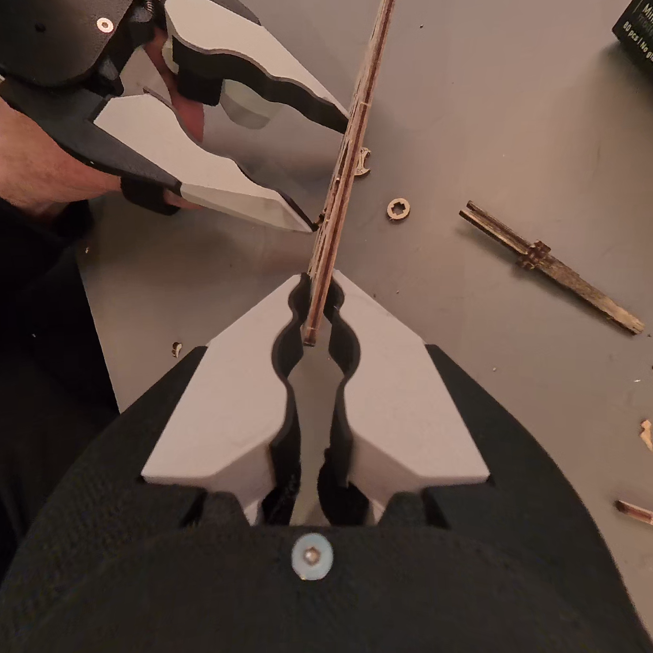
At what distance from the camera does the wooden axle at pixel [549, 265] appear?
0.164 m.
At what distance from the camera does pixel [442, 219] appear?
0.190 m.
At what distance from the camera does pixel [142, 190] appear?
0.165 m.
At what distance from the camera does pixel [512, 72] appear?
0.189 m.
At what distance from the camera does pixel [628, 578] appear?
0.150 m.
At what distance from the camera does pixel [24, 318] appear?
0.295 m.
